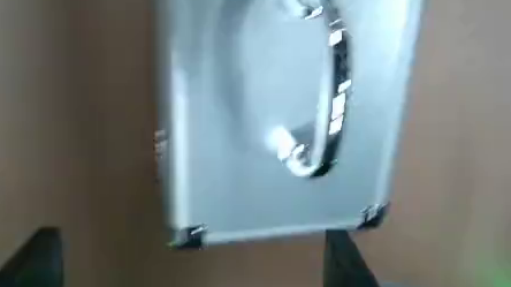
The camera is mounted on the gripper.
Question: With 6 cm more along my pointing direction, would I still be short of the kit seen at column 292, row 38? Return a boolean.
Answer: true

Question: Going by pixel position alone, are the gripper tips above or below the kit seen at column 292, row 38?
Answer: below

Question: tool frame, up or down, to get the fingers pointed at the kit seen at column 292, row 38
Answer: up

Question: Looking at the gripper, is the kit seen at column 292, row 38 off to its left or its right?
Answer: right

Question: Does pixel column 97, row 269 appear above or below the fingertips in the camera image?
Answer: below

